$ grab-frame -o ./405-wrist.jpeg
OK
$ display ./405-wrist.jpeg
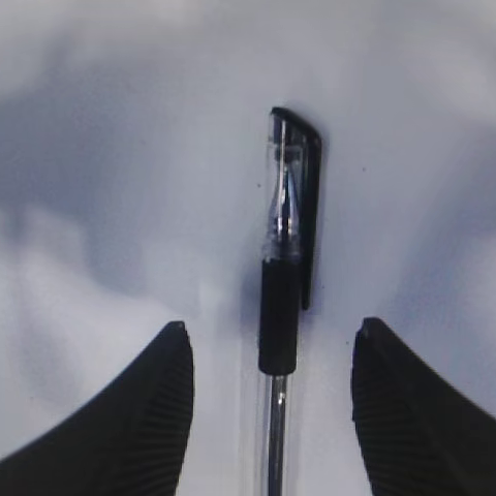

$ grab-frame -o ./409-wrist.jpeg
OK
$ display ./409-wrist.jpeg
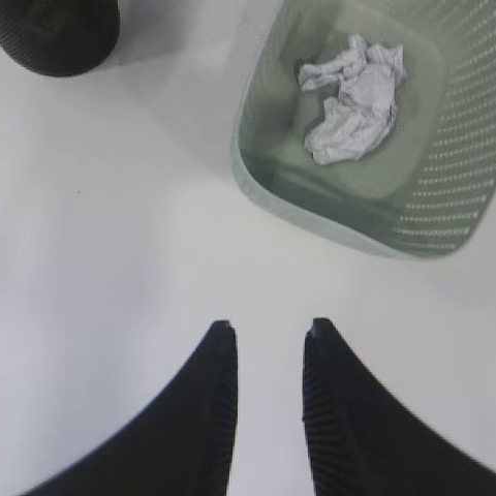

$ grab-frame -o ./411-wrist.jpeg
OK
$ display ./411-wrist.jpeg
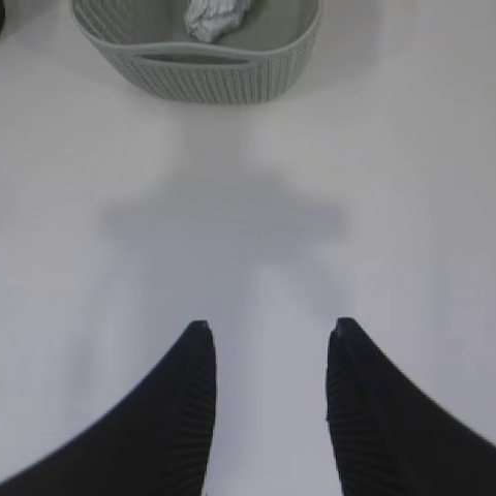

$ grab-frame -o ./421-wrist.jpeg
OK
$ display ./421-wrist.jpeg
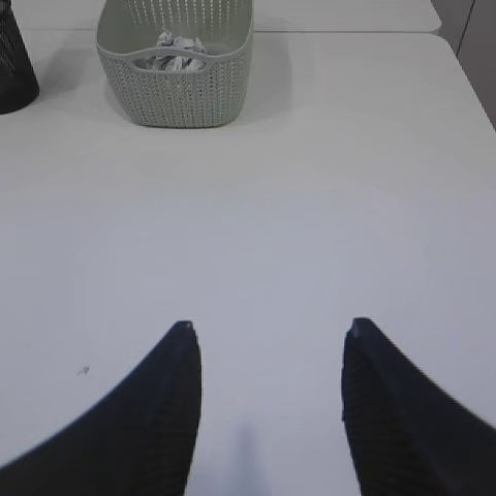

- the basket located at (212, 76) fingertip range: 41 cm.
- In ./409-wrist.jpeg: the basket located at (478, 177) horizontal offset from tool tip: Right by 13 cm.
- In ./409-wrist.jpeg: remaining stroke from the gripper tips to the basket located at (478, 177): 19 cm.
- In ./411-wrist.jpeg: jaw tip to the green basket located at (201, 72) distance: 23 cm.
